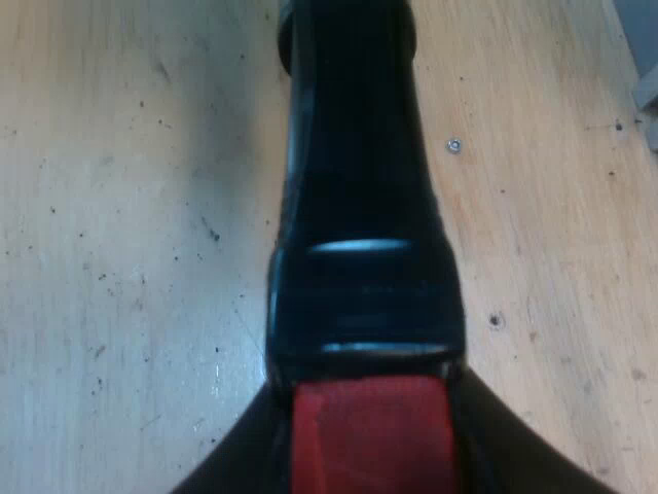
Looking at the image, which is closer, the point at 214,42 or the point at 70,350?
the point at 70,350

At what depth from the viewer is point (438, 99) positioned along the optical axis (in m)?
0.252

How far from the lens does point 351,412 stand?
0.081 m

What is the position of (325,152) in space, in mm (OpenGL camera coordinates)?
(-2, 17, -98)

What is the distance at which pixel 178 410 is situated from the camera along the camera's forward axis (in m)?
0.214

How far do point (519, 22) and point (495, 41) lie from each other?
0.015m

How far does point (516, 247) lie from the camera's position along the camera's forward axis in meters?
0.237

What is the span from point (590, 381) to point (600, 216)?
64 mm

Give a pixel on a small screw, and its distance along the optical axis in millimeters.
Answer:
(452,145), 247 millimeters

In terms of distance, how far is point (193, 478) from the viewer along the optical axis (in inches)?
3.08

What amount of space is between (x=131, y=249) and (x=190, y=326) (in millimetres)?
36

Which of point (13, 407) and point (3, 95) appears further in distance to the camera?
point (3, 95)

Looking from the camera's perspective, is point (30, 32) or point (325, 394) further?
point (30, 32)

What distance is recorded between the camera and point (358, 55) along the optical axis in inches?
4.30

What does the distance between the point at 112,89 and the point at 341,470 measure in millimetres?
210

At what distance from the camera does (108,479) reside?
207mm

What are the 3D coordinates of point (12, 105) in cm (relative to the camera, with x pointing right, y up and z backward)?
(-12.4, 6.0, -24.0)

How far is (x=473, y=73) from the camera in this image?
25.6cm
